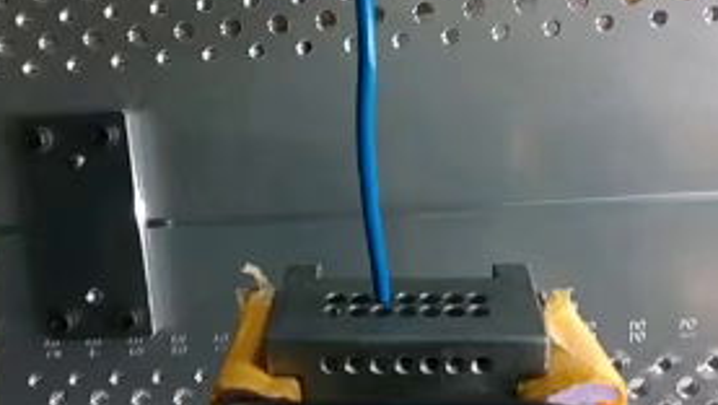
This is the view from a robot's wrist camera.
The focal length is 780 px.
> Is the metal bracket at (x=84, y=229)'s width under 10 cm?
yes
